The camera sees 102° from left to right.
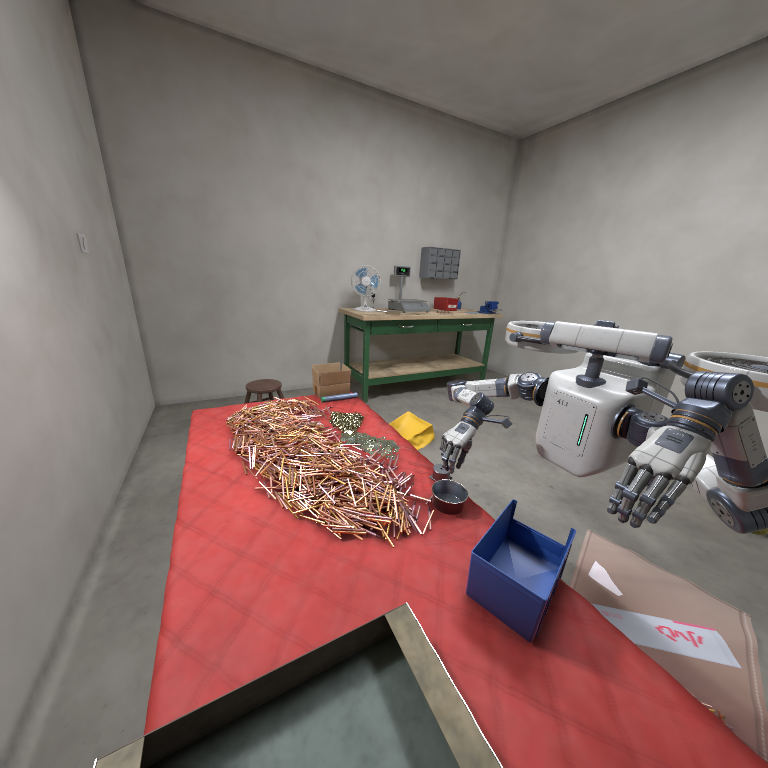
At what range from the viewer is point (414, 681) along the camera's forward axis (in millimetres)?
532

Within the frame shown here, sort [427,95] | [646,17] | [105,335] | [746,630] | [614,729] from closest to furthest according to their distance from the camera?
1. [614,729]
2. [746,630]
3. [105,335]
4. [646,17]
5. [427,95]

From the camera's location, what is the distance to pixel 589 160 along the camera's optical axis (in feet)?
9.17

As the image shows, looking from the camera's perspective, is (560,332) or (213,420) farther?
(213,420)

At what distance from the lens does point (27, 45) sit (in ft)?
4.03

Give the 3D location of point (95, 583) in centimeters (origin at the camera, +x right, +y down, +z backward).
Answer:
(-105.7, 73.1, -112.5)

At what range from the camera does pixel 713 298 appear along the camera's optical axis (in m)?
2.19

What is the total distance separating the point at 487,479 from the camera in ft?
6.01

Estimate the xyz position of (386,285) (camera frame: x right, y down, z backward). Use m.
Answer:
(0.026, -1.020, -3.182)

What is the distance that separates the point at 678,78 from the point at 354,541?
3717 millimetres

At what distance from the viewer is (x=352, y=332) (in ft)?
10.41

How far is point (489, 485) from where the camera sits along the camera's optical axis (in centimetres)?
178.0

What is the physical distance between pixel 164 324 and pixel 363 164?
84.93 inches

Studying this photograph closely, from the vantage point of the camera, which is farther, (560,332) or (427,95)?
(427,95)

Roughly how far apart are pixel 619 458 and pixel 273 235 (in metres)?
2.74

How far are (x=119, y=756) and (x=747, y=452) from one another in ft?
3.27

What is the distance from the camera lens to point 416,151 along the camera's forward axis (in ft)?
9.50

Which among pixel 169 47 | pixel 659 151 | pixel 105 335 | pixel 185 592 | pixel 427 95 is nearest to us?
pixel 185 592

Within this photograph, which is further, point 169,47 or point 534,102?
point 534,102

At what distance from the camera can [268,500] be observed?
937mm

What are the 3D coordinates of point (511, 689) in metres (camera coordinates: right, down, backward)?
(0.221, 0.528, -0.531)

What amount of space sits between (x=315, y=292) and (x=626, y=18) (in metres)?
2.65

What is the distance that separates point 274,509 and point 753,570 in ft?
6.55
